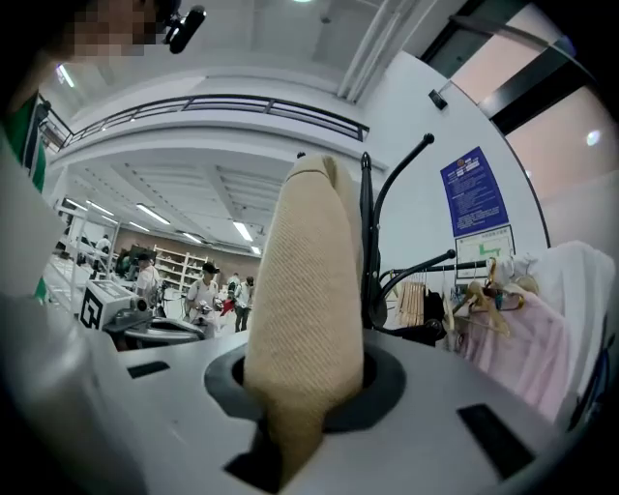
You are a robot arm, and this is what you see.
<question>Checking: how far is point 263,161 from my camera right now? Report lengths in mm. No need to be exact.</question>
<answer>Approximately 1147 millimeters.</answer>
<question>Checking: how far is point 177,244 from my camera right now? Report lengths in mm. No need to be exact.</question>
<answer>Approximately 4400 millimeters.</answer>
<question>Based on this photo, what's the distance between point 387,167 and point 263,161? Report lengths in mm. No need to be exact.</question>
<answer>Approximately 1203 millimeters.</answer>
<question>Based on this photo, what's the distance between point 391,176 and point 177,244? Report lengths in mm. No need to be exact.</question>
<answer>Approximately 6609 millimeters.</answer>
